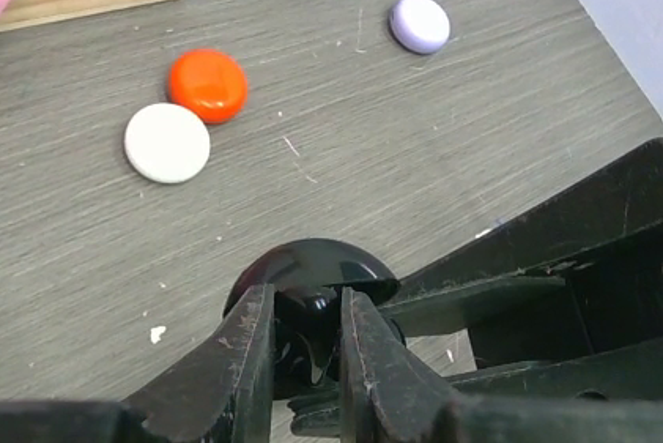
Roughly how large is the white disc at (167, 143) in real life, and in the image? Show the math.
Real size ≈ 4.8 cm
Opposite edges: (125, 143), (210, 143)
Apparent size = 210 - 125 = 85 px
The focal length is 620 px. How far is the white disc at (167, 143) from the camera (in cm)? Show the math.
Distance = focal length × real size / apparent size = 620 × 4.8 / 85 = 35.0 cm
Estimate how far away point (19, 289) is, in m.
0.313
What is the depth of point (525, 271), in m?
0.172
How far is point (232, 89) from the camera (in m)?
0.384
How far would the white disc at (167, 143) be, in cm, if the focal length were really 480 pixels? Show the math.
Distance = focal length × real size / apparent size = 480 × 4.8 / 85 = 27.1 cm
